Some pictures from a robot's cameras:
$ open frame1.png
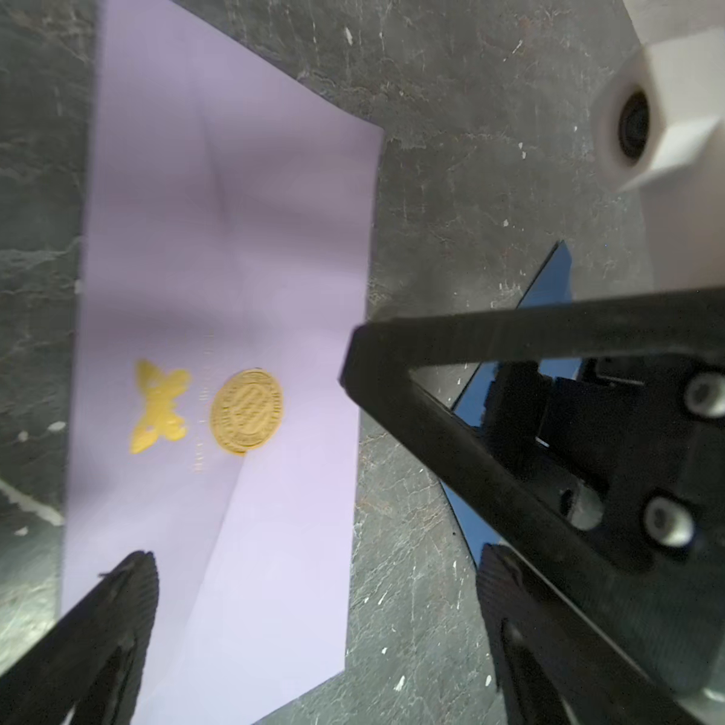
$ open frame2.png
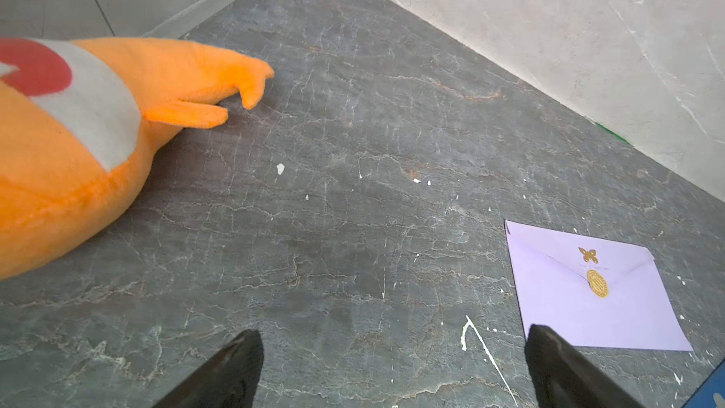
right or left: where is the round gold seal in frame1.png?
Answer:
Left.
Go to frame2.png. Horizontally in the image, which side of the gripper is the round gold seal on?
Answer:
Right.
